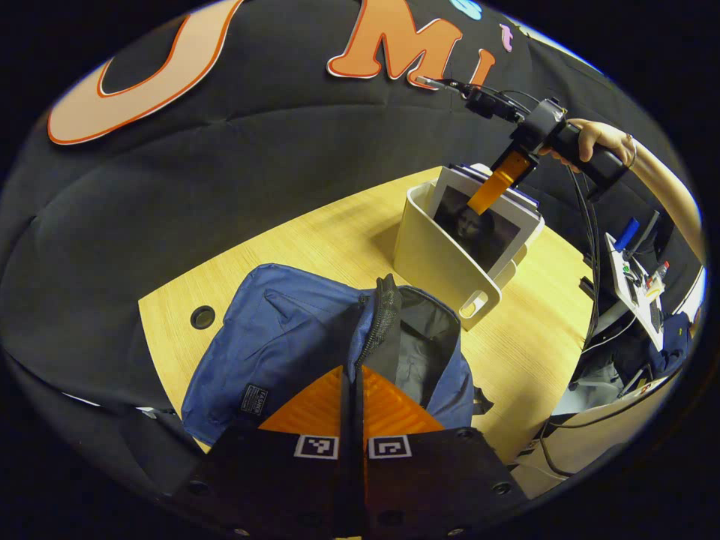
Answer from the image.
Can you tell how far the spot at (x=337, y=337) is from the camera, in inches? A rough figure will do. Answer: 11 inches
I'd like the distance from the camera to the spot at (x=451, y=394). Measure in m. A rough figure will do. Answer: 0.28 metres
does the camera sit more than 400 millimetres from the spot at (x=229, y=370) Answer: No
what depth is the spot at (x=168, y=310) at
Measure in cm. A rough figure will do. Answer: 36 centimetres
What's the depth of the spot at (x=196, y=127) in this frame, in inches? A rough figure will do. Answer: 9 inches
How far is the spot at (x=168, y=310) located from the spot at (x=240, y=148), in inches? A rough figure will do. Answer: 15 inches
